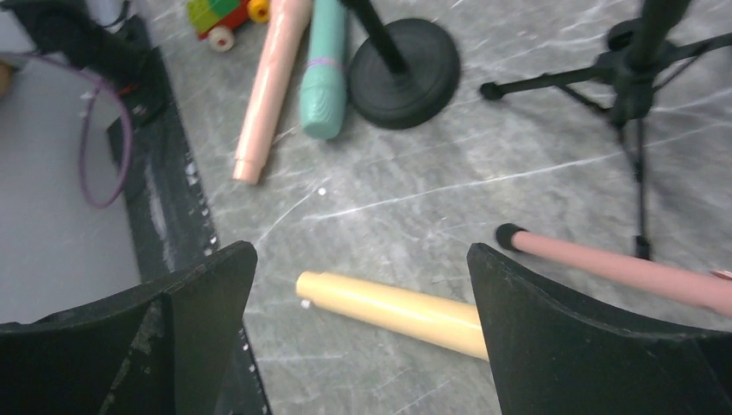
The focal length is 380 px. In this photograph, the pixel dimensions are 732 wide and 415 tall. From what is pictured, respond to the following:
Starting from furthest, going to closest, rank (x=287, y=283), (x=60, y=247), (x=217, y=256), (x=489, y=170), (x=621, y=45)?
(x=60, y=247), (x=287, y=283), (x=489, y=170), (x=621, y=45), (x=217, y=256)

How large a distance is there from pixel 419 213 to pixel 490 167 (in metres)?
0.069

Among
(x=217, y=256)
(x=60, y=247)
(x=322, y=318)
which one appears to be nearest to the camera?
(x=217, y=256)

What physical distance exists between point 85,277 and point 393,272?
42.5cm

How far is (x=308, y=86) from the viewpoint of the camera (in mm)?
348

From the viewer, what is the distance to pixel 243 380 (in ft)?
1.157

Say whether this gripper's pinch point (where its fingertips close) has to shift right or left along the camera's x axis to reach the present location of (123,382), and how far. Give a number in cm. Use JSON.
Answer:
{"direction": "left", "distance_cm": 4.4}

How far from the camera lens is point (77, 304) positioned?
47.6 cm

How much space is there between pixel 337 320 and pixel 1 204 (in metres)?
0.658

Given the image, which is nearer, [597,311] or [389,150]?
[597,311]

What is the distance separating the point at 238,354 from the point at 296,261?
4.22 inches

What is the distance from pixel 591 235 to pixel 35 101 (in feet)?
2.819

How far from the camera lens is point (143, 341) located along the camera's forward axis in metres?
0.080

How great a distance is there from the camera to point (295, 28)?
395mm

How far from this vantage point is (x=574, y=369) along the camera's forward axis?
0.072 metres

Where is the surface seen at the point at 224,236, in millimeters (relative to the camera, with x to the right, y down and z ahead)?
(-161, 33, 406)

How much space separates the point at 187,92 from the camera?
489mm

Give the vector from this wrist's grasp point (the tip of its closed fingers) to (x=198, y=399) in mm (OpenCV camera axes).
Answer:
(-43, 36, -44)

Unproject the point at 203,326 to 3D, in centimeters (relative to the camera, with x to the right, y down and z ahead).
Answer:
(-4.9, 3.5, 10.7)

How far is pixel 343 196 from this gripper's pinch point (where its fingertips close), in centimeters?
21.0

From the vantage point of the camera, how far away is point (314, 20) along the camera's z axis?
379mm

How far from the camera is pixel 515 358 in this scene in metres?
0.101

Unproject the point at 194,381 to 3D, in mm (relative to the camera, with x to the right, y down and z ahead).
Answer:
(-49, 48, 102)

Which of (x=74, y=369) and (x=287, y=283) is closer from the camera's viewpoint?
(x=74, y=369)

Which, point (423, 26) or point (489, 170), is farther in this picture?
point (423, 26)

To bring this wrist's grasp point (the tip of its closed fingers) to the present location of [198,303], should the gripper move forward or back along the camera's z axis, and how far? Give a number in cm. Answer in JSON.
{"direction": "back", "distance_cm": 4.5}

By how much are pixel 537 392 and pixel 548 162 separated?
0.772 ft
